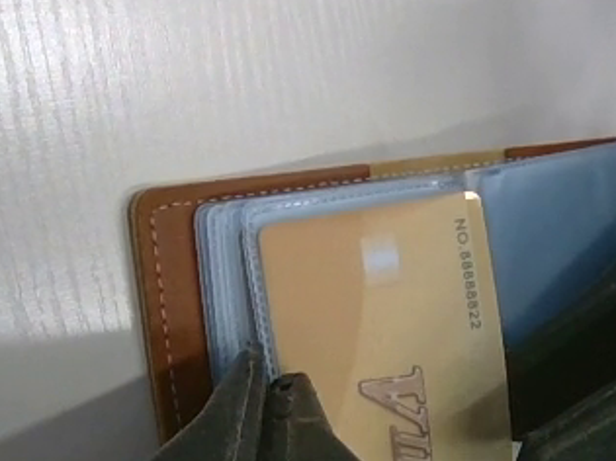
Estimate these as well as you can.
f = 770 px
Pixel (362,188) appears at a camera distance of 16cm.
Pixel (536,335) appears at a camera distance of 18cm.
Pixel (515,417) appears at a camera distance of 18cm.
